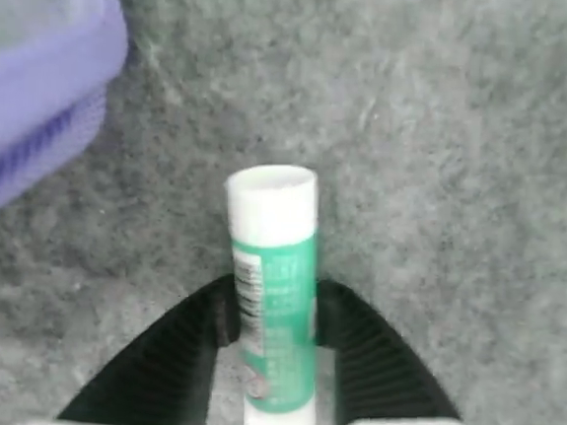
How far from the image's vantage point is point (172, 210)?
114 mm

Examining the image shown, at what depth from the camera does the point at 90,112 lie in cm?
10.3

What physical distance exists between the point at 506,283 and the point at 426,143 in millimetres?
49

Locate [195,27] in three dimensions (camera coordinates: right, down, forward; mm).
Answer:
(-19, -41, 99)

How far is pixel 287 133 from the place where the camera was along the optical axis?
0.109 m

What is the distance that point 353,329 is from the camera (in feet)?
0.346

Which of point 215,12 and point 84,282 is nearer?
point 215,12

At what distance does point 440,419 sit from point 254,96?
7.7 cm

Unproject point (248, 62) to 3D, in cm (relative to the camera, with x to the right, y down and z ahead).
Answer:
(-0.8, -3.4, 10.3)

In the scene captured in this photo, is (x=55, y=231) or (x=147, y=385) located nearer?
(x=147, y=385)

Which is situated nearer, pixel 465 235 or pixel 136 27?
pixel 136 27

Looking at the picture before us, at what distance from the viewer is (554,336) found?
0.133 m

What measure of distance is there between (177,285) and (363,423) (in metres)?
0.066

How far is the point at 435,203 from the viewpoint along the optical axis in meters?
0.117

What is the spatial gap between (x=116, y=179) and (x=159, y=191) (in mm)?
11

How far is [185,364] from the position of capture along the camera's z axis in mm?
95

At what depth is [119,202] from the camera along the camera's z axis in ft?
0.371

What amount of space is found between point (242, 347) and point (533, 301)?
85 millimetres

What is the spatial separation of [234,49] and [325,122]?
2.7 centimetres

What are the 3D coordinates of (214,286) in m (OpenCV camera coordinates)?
(-0.018, 0.019, 0.116)

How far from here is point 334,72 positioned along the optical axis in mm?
104
